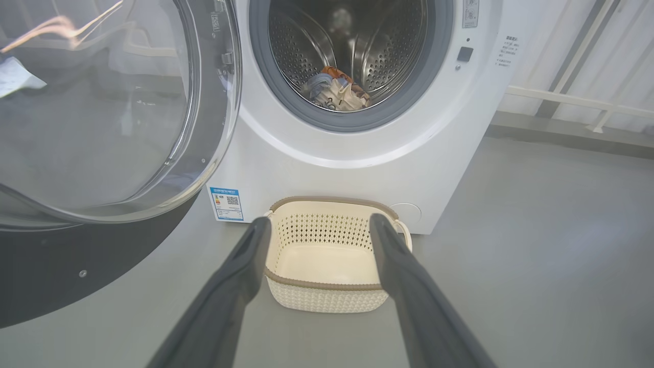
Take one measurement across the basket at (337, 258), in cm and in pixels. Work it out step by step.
Real span: about 23.0 cm
Opposite edges: (337, 312), (338, 198)
Apparent span = sqrt((338 - 337)^2 + (312 - 198)^2) = 114 px
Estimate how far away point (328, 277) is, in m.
0.55
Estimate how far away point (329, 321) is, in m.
0.47
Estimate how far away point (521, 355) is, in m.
0.44
